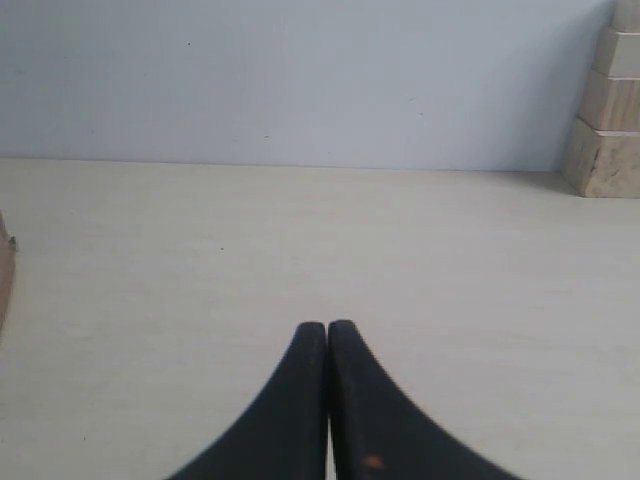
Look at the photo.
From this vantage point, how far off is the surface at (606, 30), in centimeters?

57.4 centimeters

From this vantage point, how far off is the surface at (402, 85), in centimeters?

63.1 centimeters

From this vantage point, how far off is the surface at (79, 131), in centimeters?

69.2 centimeters

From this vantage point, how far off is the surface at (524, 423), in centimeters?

33.2 centimeters

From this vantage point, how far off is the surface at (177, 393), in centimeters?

35.0 centimeters

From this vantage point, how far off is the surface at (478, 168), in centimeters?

68.4 centimeters

